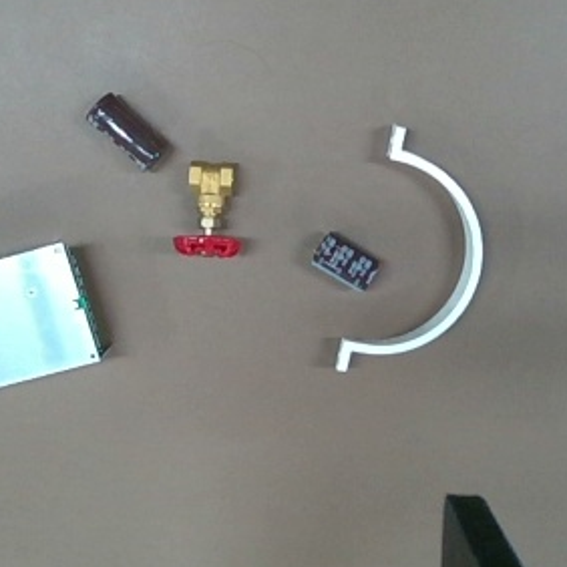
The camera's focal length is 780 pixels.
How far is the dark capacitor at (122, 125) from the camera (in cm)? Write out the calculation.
Real span ~ 6.9 cm
Opposite edges: (97, 101), (163, 163)
Span in the image = sqrt((163 - 97)**2 + (163 - 101)**2) = 91 px
Distance = focal length * real span / span in the image = 780 * 6.9 / 91 = 59.1 cm
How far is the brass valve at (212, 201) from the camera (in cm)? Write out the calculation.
Real span ~ 5.1 cm
Opposite edges: (212, 163), (212, 230)
Span in the image = 230 - 163 = 67 px
Distance = focal length * real span / span in the image = 780 * 5.1 / 67 = 59.4 cm
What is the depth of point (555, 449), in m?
0.655
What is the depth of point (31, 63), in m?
0.615
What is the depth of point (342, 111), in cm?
61.5
